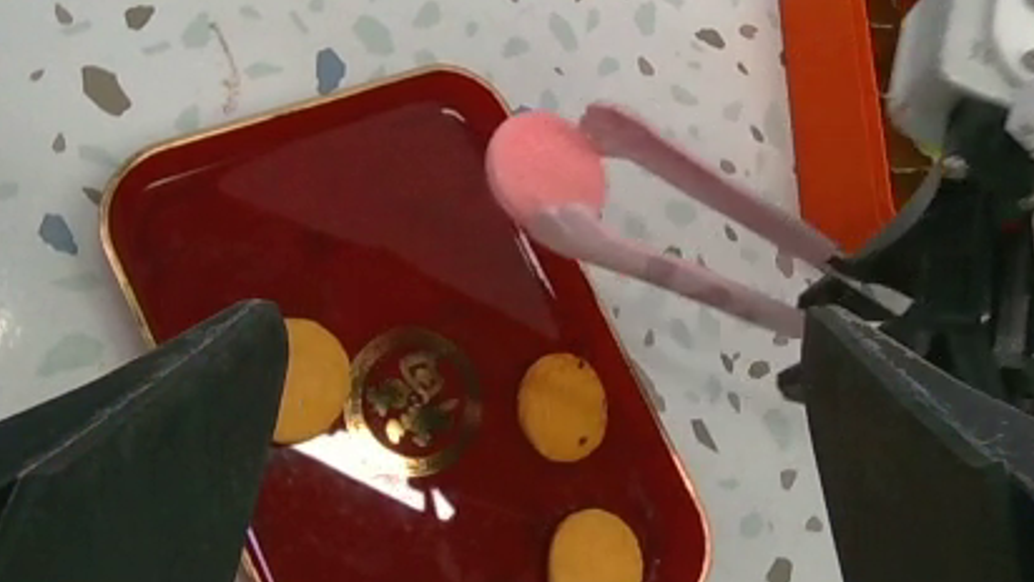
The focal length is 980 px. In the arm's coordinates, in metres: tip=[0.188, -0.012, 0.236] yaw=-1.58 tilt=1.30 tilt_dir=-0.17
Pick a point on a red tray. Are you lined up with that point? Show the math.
Red tray: pixel (347, 209)
Where the gripper would land, going straight down: (228, 473)
Gap right in the picture ≈ 0.031 m
Gap up in the picture ≈ 0.102 m
Picture right, in the arm's axes = (cos(yaw), sin(yaw)) = (cos(-1.58), sin(-1.58)) = (-0.009, -1.000)
Picture up, in the arm's axes = (-sin(yaw), cos(yaw)) = (1.000, -0.009)
Move = gap right × picture right + gap up × picture up = 0.031 × (-0.009, -1.000) + 0.102 × (1.000, -0.009) = (0.102, -0.032) m
New position = tip + move = (0.188, -0.012) + (0.102, -0.032) = (0.290, -0.044) m
Distance to move = √(0.102² + (-0.032)²) = 0.107 m
Lined up (within 0.02 m)? 0.107 ≥ 0.02, so no
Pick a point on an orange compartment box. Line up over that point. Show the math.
Orange compartment box: pixel (844, 6)
Where the gripper would land, going straight down: (228, 473)
Gap right in the picture ≈ 0.267 m
Gap up in the picture ≈ 0.246 m
Picture right, in the arm's axes = (cos(yaw), sin(yaw)) = (cos(-1.58), sin(-1.58)) = (-0.009, -1.000)
Picture up, in the arm's axes = (-sin(yaw), cos(yaw)) = (1.000, -0.009)
Move = gap right × picture right + gap up × picture up = 0.267 × (-0.009, -1.000) + 0.246 × (1.000, -0.009) = (0.244, -0.269) m
New position = tip + move = (0.188, -0.012) + (0.244, -0.269) = (0.432, -0.281) m
Distance to move = √(0.244² + (-0.269)²) = 0.363 m
Lined up before the move (within 0.02 m)? 0.363 ≥ 0.02, so no
